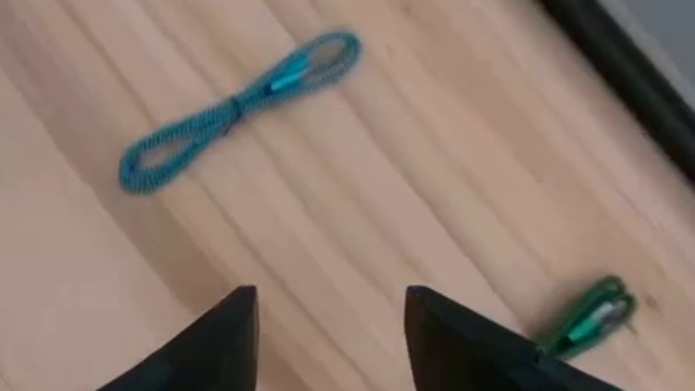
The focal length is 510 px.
> Looking at this photo, what's the depth of pixel 329,254? Answer in a sentence.
Looking through the camera, pixel 329,254 is about 28.5 cm away.
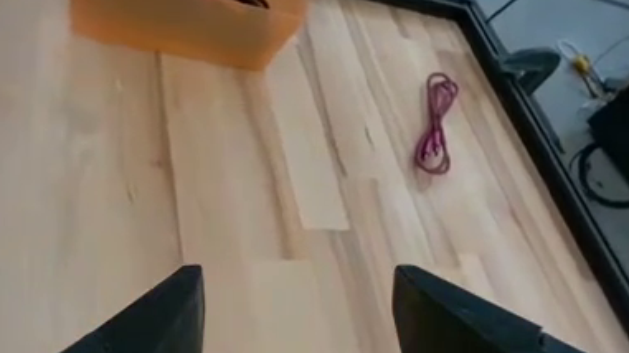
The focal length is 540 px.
> Looking at this photo, what's the depth of pixel 7,284? Answer in a sentence.
Looking through the camera, pixel 7,284 is about 27.2 cm away.
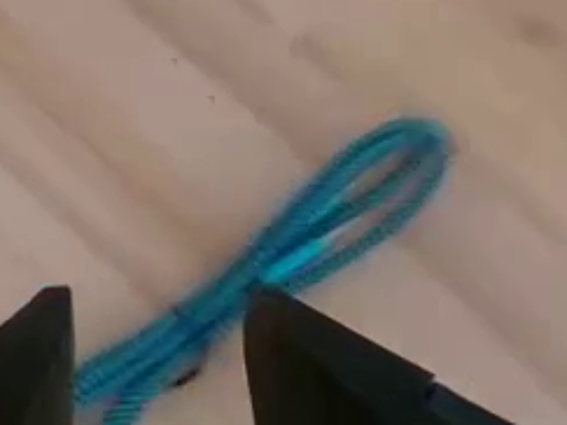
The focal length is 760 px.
> Looking at this photo, what's the depth of pixel 50,57? Answer in a sentence.
Looking through the camera, pixel 50,57 is about 20.7 cm away.
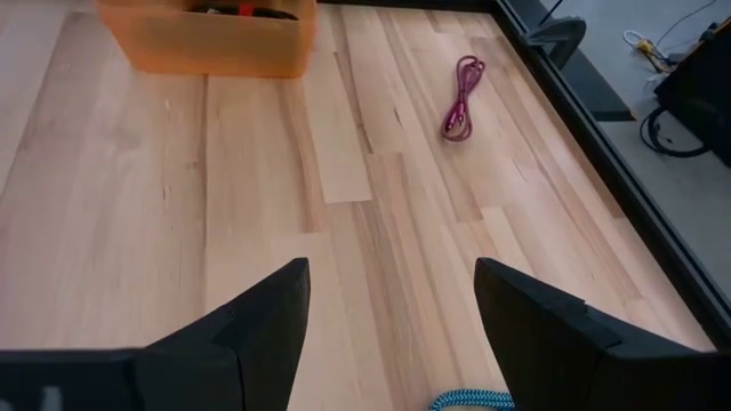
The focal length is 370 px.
> Looking at this photo, what's the depth of pixel 675,72? Answer in a sentence.
Looking through the camera, pixel 675,72 is about 193.6 cm away.
